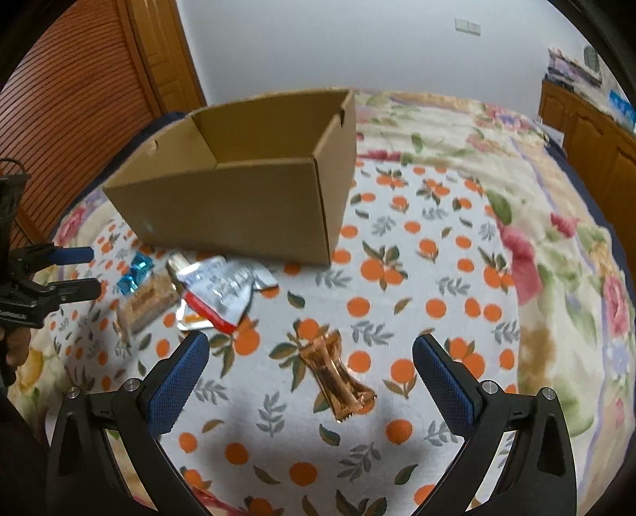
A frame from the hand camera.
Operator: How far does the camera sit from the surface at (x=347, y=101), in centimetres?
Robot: 24.7 centimetres.
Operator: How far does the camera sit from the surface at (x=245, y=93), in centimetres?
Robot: 151.2 centimetres.
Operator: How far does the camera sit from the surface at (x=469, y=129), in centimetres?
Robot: 50.3 centimetres.
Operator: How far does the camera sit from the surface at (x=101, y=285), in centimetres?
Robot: 29.2 centimetres.
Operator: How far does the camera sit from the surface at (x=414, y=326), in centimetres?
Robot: 20.1 centimetres.
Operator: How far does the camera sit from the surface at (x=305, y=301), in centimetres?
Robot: 23.4 centimetres.
